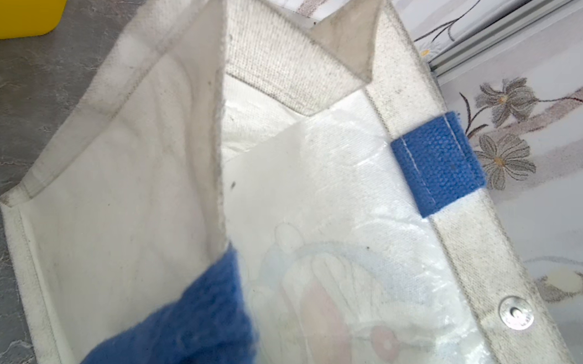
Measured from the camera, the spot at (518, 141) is 733 millimetres away.
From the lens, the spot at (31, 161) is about 238 millimetres away.
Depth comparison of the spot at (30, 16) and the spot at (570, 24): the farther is the spot at (570, 24).
